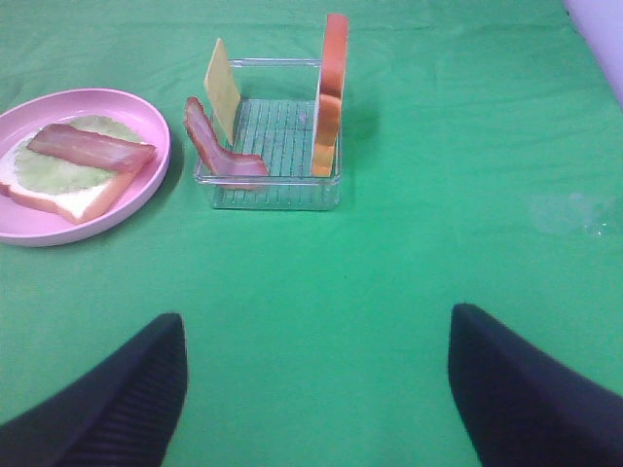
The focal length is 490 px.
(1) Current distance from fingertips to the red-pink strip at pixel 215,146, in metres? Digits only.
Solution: 0.383
